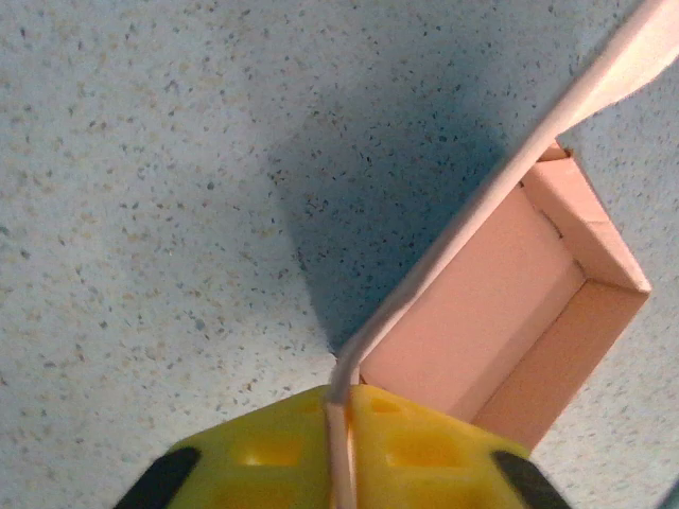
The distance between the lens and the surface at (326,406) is 0.08 m.
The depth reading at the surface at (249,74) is 0.18 m.
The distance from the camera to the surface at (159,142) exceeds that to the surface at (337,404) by 0.09 m.
